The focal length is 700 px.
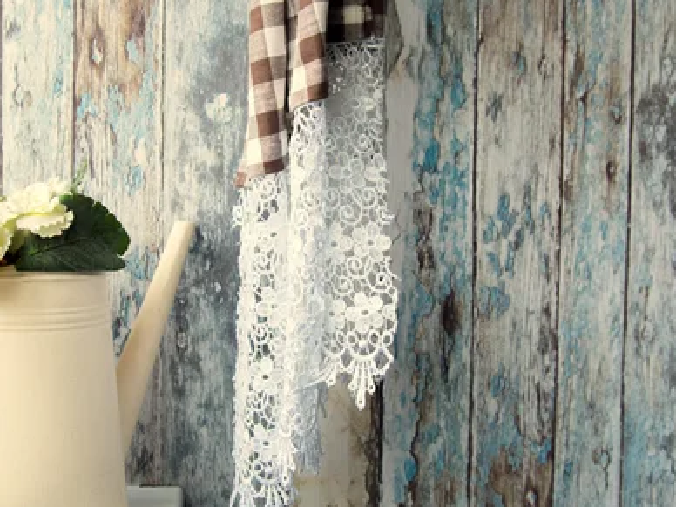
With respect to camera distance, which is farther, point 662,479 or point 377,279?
point 662,479

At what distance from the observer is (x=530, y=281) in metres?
1.08

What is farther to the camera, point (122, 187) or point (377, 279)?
point (122, 187)

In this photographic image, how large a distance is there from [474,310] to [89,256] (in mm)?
583

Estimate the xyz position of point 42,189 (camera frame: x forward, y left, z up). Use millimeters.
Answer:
(748, 323, 70)

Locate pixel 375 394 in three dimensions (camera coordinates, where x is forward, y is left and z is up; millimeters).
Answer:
(1064, -56, -213)

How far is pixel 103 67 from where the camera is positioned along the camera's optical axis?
3.33 feet

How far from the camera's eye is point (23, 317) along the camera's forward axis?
2.39 ft

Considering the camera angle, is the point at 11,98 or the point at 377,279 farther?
the point at 11,98

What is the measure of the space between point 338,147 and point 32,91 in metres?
0.49

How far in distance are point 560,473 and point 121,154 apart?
2.69ft

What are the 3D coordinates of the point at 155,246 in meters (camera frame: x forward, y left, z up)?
(1.03, 0.27, 0.01)

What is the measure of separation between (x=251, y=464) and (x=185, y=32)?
62cm

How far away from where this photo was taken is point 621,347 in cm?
108

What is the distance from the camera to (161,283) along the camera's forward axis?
0.88 meters

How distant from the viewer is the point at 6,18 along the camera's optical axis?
3.30ft

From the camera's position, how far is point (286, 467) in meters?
0.82

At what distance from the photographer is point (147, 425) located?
3.43ft

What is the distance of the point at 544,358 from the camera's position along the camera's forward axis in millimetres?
1084

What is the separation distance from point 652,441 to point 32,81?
3.54ft

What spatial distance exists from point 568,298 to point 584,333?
0.06 m
